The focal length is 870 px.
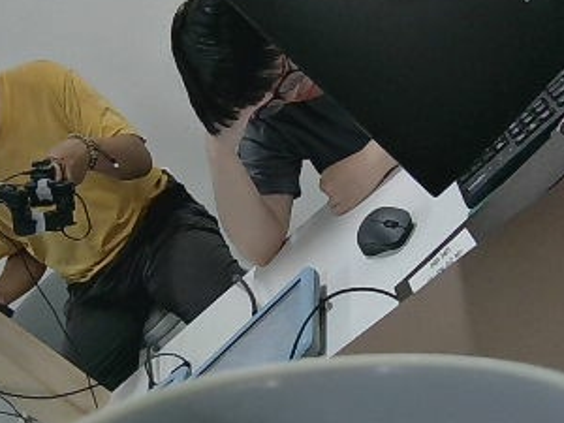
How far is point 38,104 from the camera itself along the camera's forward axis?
6.832 feet

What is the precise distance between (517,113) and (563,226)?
0.157 meters

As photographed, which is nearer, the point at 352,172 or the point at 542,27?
the point at 542,27

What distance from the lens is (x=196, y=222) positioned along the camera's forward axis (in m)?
2.068

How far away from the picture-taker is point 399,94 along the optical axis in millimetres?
764

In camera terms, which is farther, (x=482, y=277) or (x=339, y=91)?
(x=339, y=91)

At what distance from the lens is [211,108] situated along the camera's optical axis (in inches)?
52.96

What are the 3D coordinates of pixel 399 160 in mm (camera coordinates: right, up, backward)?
(105, 45, -783)

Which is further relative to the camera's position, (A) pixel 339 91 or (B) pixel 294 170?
(B) pixel 294 170

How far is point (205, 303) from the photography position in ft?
6.182

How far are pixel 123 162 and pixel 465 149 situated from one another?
1337mm

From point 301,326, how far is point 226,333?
1.190 feet

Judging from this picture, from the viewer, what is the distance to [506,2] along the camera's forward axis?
0.757 meters

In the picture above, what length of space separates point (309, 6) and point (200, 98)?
0.637m

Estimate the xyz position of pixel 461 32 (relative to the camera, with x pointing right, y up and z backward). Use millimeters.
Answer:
(154, 153, -756)

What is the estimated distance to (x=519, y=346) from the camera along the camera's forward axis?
599mm

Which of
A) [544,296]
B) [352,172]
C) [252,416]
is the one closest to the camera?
[252,416]

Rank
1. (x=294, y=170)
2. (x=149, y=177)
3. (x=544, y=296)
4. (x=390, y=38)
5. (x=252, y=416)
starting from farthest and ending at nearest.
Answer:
1. (x=149, y=177)
2. (x=294, y=170)
3. (x=390, y=38)
4. (x=544, y=296)
5. (x=252, y=416)

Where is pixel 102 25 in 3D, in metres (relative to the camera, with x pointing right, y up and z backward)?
(-0.550, 0.570, -2.697)

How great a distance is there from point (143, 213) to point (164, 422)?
6.552 feet

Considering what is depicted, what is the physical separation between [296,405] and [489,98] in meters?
0.664

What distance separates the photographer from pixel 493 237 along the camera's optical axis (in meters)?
0.731

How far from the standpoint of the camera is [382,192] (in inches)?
52.85
